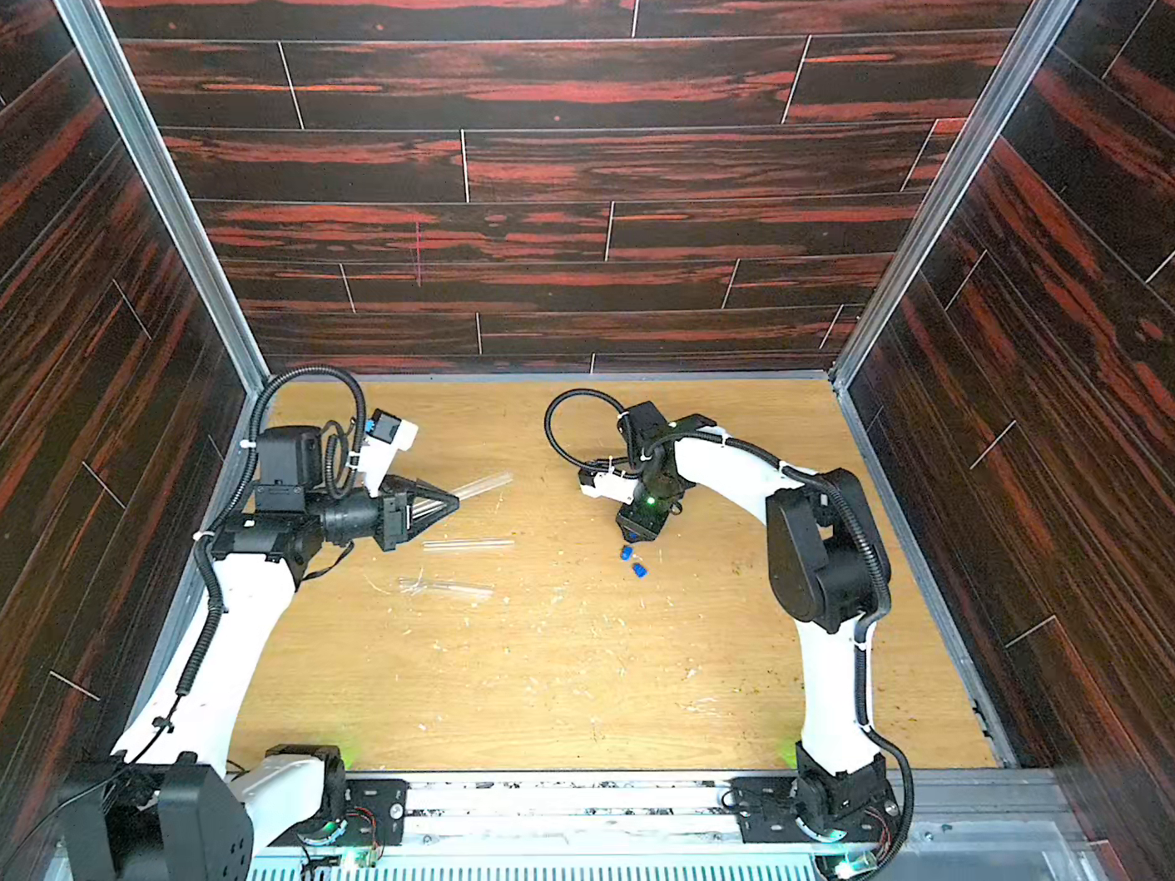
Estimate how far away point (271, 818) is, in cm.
54.2
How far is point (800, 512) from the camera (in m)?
0.559
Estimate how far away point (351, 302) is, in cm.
110.2
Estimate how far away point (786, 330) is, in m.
1.164
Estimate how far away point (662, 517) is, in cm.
89.5
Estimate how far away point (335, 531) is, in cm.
64.5
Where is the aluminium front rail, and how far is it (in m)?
(494, 826), 0.751 m
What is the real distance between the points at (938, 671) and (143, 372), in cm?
121.7
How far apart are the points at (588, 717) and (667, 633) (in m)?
0.168
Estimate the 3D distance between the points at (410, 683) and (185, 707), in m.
0.461
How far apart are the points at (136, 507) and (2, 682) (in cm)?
28.0
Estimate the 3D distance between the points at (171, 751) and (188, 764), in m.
0.017
